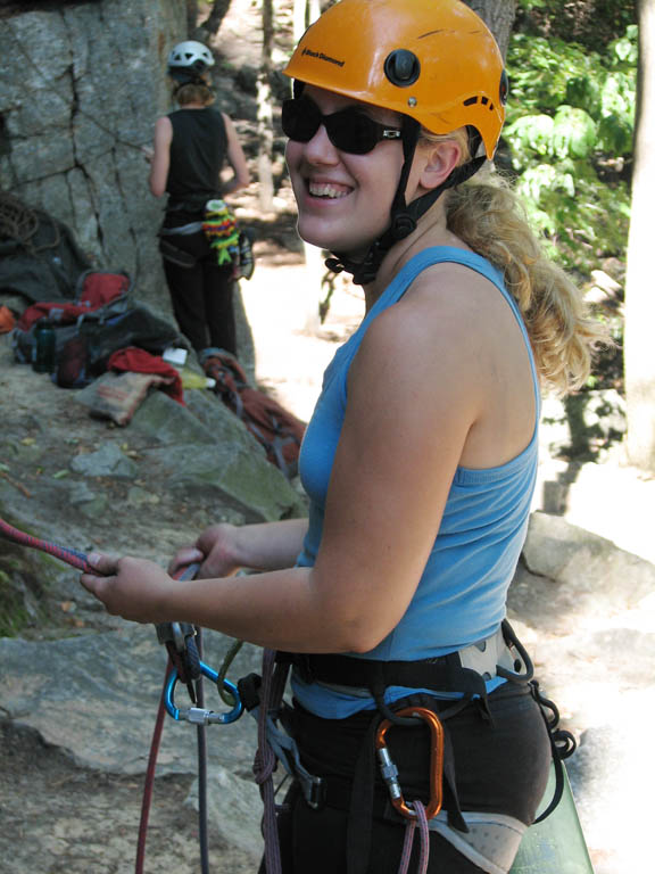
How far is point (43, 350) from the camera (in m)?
7.105
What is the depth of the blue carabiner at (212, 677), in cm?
170.8
